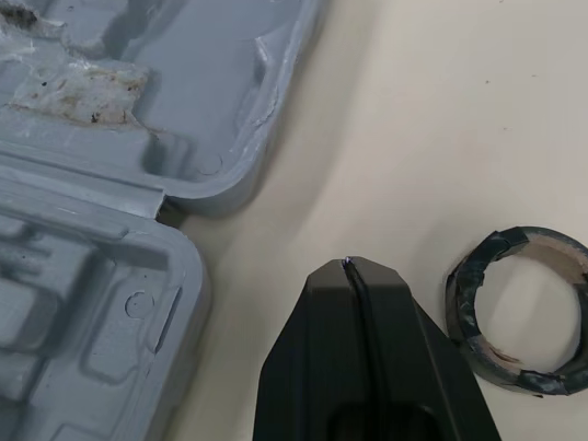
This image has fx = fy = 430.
[request] What's the range from the camera to point column 401, row 234? No need to be exact.
[reply] 5 inches, roughly.
[request] Which lies at the greater depth: point column 502, row 375 or point column 251, row 264?
[reply] Point column 251, row 264 sits farther back.
[request] Depth estimate for point column 494, row 161, please. No need to be exact.
[reply] Maybe 5 inches.
[request] Please give distance of point column 583, row 402 from point column 260, row 86. No need to be exact.
[reply] Approximately 5 inches.
[request] What depth does the camera see point column 118, row 407 at? No need to be exact.
[reply] Maybe 4 inches.
